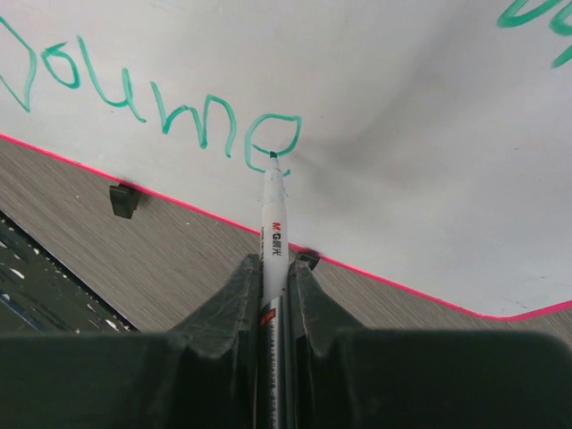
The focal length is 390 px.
Operator: What is the distance between the camera and the spot at 202,72?
Robot: 16.3 centimetres
Operator: Quick check: how far is the spot at 193,63 from the spot at 453,237?
Robot: 15.6 centimetres
Operator: How far is the spot at 357,138 from where the picture was taken?
Robot: 16.6 centimetres
Operator: How much further from the lens than the spot at 332,204 is the spot at 368,309?
Robot: 10.4 centimetres
Operator: How far does the camera sit from the spot at 534,321?
Robot: 31.4 centimetres
Operator: What's the straight distance from the spot at 357,138 over to the spot at 332,204?
Robot: 5.9 centimetres
Operator: For this image, determine the depth of the spot at 453,237.
Robot: 20.9 centimetres
